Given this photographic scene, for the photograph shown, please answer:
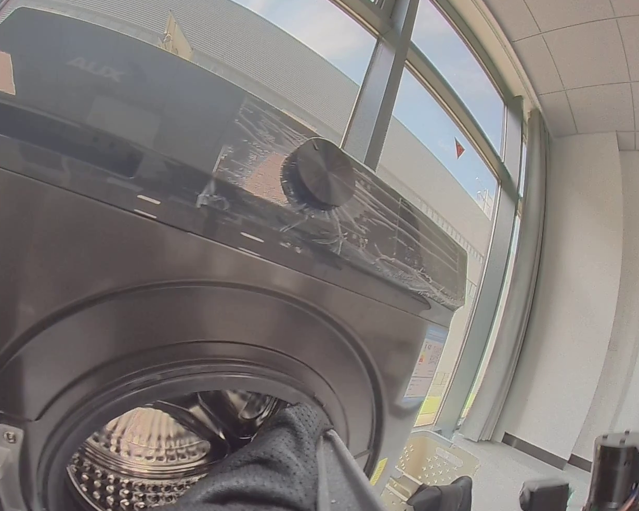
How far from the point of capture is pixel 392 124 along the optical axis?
1.201 metres

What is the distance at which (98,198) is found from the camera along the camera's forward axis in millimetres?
135

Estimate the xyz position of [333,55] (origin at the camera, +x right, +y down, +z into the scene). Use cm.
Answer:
(7.1, -88.3, 104.8)

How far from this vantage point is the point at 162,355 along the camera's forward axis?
169mm

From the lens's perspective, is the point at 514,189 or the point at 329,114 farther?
the point at 514,189

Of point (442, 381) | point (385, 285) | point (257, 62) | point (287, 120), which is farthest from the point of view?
point (442, 381)

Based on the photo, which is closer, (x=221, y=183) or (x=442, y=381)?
(x=221, y=183)

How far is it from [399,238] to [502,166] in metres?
2.160

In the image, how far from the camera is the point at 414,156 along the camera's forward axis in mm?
1305

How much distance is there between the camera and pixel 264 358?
21.7 cm

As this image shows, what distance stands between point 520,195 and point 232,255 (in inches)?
102.36

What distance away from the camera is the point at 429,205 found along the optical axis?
139.7 cm

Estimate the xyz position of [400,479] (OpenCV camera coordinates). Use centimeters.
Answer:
(20.9, 53.6, 51.3)

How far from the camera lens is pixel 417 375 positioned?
0.333m

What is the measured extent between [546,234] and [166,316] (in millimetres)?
2643

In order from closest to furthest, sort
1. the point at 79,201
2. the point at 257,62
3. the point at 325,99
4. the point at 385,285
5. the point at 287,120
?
the point at 79,201, the point at 287,120, the point at 385,285, the point at 257,62, the point at 325,99

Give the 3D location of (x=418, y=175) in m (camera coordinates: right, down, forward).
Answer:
(0.503, -0.410, 1.327)

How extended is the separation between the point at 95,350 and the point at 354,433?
29.2cm

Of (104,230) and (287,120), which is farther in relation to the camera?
(287,120)

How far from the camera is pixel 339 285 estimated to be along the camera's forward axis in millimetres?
243

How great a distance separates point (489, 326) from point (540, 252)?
0.824 metres

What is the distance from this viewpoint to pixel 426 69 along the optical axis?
4.134 feet

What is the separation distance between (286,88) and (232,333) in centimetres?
102.0
